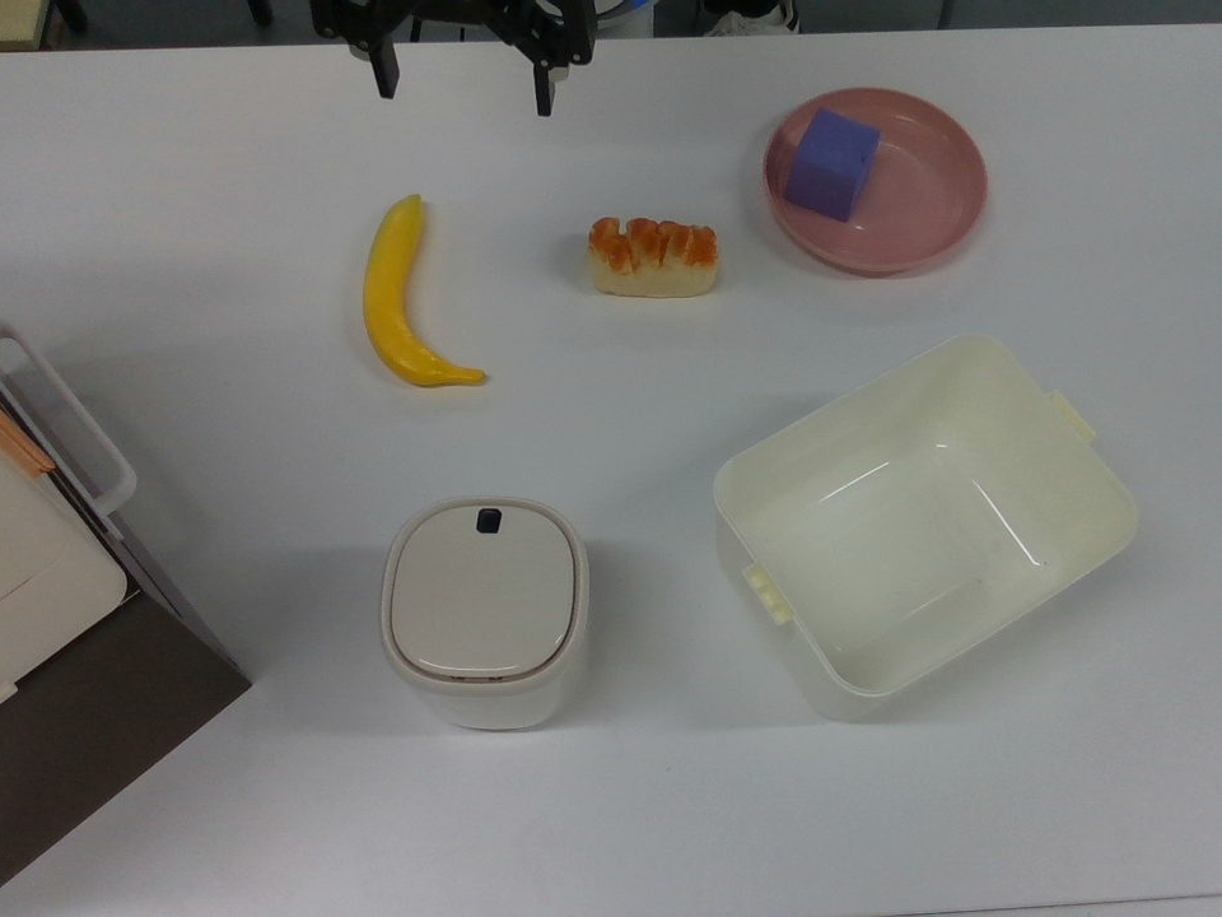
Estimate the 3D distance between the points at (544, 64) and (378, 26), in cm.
8.8
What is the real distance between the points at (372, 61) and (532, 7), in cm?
9.7
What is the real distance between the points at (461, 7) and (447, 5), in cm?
1.6
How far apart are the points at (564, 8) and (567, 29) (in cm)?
1.4
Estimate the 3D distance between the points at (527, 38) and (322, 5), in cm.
10.8
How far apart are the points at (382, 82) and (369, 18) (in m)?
0.049
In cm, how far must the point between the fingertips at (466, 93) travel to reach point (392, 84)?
4.2
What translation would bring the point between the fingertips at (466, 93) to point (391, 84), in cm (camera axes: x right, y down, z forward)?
-4.2, -0.3, -0.8
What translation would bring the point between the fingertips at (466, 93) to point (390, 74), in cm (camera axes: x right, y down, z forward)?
-4.1, -0.6, -1.4
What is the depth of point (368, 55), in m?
0.632
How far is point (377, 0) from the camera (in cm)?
60.0
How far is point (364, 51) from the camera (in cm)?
62.9
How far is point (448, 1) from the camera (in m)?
0.586
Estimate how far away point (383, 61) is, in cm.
63.3
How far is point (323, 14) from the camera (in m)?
0.600
